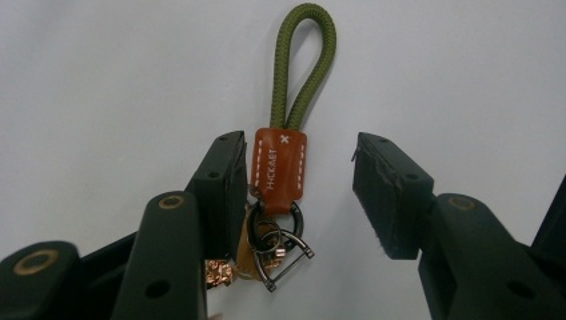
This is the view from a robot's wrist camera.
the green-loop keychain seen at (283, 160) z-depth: 135 millimeters
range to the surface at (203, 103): 149 millimeters
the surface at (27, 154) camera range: 143 millimeters
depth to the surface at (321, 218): 147 millimeters
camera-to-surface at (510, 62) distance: 158 millimeters
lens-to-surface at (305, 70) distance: 153 millimeters
